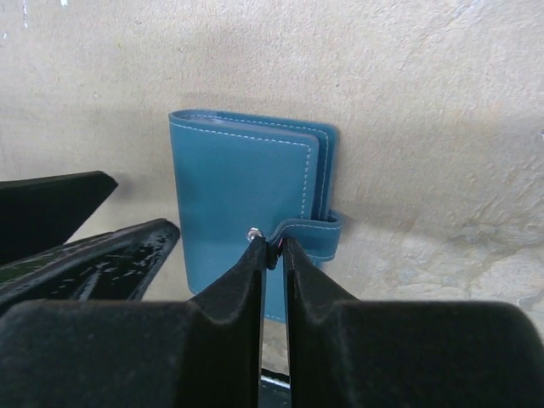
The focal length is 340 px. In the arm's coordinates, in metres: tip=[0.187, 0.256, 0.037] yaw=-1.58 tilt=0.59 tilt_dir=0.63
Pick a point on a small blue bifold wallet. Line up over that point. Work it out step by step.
Small blue bifold wallet: at (250, 172)
Going straight down, the gripper lands at: (276, 242)
Error right in the picture ≈ -0.014 m
Error up in the picture ≈ 0.030 m
Picture right, in the arm's axes = (cos(yaw), sin(yaw)) = (cos(-1.58), sin(-1.58)) = (-0.009, -1.000)
Picture up, in the arm's axes = (-sin(yaw), cos(yaw)) = (1.000, -0.009)
Move = error right × picture right + error up × picture up = -0.014 × (-0.009, -1.000) + 0.030 × (1.000, -0.009) = (0.030, 0.014) m
Target = tip + move = (0.187, 0.256) + (0.030, 0.014) = (0.217, 0.270) m
Length of the move = √(0.030² + 0.014²) = 0.033 m
Already lined up (within 0.02 m)? 0.033 ≥ 0.02, so no
